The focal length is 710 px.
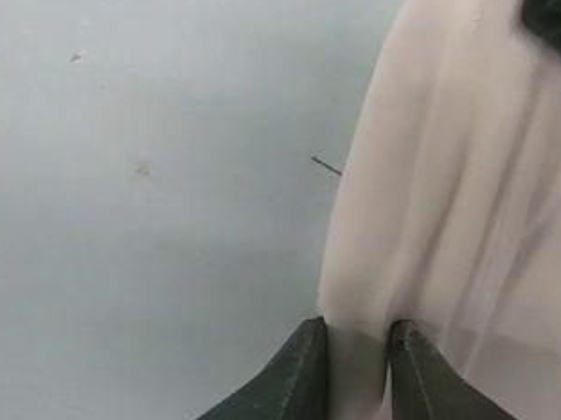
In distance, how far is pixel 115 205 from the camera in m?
0.15

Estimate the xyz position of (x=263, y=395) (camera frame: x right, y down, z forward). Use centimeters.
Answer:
(-0.2, 2.6, 9.9)

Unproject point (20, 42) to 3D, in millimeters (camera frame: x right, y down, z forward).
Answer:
(-48, -31, 140)

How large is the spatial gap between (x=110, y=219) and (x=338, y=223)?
0.05 metres

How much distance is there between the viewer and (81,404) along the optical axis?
0.16 m

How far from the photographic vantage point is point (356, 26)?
0.14 m

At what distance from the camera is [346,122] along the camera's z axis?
0.469ft

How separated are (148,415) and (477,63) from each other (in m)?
0.10

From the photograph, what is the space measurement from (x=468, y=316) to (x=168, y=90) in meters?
0.08

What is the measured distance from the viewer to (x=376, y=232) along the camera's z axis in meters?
0.14

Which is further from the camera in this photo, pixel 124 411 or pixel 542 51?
pixel 124 411

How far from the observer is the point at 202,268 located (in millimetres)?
150

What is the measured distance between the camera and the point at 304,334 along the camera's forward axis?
0.13m

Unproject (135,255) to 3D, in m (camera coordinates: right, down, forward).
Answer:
(-0.029, 0.010, 0.149)

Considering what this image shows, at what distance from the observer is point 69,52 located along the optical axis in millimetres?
141

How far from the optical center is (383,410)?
152 millimetres

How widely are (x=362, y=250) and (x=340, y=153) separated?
0.02 m

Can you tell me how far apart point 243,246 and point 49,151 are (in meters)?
0.04

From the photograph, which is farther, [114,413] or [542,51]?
[114,413]

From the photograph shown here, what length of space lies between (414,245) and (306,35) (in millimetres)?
47
